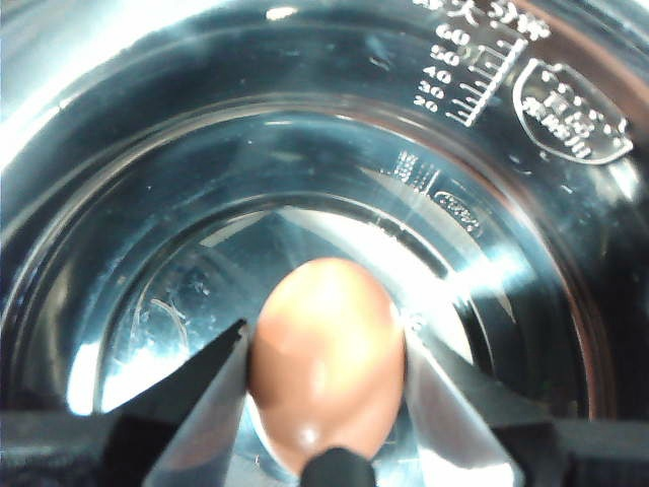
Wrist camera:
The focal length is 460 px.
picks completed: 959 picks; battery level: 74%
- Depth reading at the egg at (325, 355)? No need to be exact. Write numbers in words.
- Four inches.
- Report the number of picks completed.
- 959 picks
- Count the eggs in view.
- There is one egg.
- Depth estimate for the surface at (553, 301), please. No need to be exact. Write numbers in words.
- Five inches.
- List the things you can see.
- I can see a brown egg, a gripper and a shiny metal container with markings on its inner wall.
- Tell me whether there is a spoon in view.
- No, there isn't.
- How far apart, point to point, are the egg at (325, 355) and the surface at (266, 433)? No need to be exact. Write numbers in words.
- One inch.
